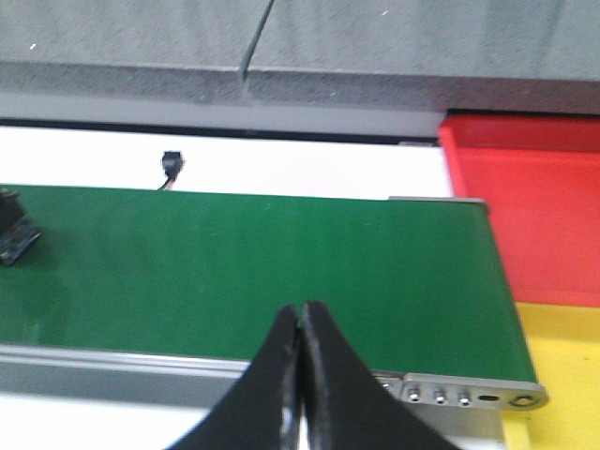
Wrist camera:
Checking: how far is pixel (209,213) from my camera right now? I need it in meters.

Close to 0.364 m.

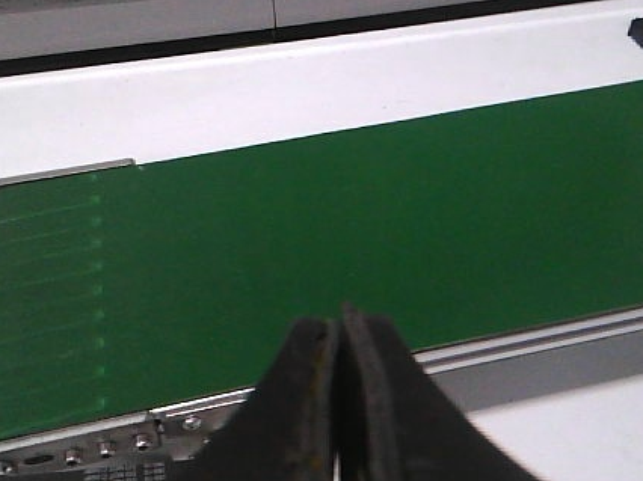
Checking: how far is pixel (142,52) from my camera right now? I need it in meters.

Close to 0.582 m.

